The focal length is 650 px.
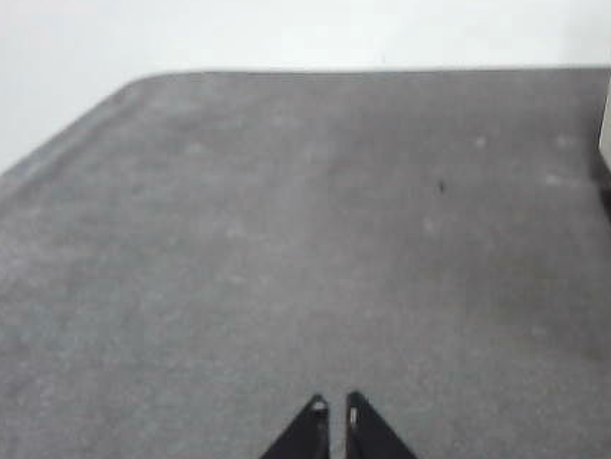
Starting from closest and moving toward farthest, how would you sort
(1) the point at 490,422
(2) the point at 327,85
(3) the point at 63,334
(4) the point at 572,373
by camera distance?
(1) the point at 490,422 < (4) the point at 572,373 < (3) the point at 63,334 < (2) the point at 327,85

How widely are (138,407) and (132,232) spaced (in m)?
0.166

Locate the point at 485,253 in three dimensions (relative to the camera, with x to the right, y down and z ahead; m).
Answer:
(0.106, 0.014, 0.379)

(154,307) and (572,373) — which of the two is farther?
(154,307)

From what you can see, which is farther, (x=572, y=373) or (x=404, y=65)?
(x=404, y=65)

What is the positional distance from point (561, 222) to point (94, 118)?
44.1 cm

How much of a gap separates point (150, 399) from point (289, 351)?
68 mm

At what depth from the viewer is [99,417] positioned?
29.1 cm

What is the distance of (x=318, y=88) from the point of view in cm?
66.7

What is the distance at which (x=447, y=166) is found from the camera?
0.487 metres

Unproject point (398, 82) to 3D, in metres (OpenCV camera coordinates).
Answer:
(0.095, -0.149, 0.666)

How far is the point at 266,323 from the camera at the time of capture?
0.339 meters

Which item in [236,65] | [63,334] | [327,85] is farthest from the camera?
[236,65]

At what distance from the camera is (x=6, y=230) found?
450 millimetres

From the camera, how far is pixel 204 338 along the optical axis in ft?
1.087

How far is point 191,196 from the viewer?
0.476 meters

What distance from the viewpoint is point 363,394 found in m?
0.288

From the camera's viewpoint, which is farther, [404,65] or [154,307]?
[404,65]

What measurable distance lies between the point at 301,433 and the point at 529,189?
1.257 feet

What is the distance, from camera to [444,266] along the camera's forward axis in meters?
0.371

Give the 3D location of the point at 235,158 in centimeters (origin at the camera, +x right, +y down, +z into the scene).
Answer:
(-5.6, -5.6, 52.7)

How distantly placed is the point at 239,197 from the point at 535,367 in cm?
24.7

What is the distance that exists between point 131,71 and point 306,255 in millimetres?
443
